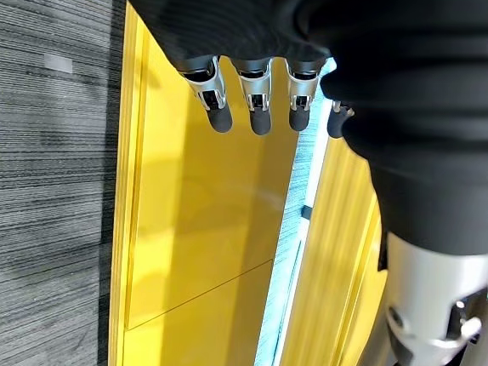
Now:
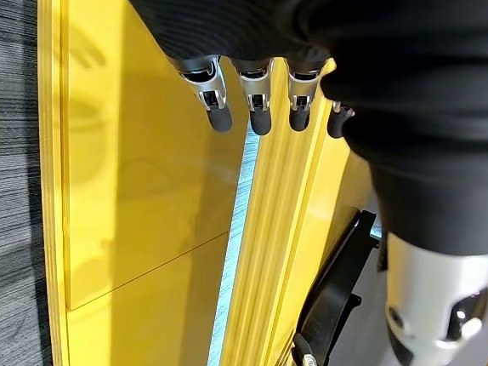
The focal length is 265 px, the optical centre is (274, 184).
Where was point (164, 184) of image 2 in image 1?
[217, 211]
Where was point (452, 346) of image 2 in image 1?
on the gripper
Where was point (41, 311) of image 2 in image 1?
[101, 326]
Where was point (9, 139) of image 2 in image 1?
[91, 167]
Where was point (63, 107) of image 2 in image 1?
[138, 142]
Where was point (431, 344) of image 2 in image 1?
on the gripper
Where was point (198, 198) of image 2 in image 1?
[247, 225]
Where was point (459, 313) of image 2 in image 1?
on the gripper
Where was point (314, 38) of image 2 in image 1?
on the gripper
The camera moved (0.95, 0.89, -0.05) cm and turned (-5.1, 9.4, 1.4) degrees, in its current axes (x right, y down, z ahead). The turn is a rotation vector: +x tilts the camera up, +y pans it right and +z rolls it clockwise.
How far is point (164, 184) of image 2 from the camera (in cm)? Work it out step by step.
Match in image 1: (217, 211)
Lens distortion: small
Corrected for the turn = (217, 211) rotated by (5.1, -9.4, -1.4) degrees = (170, 190)
Shift in x = 170 - 164 = 6 px, too small to triangulate
Estimated depth ≈ 41.8 cm
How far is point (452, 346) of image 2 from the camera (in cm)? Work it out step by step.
Match in image 1: it moves with the camera, so can't triangulate
Estimated depth ≈ 7.2 cm
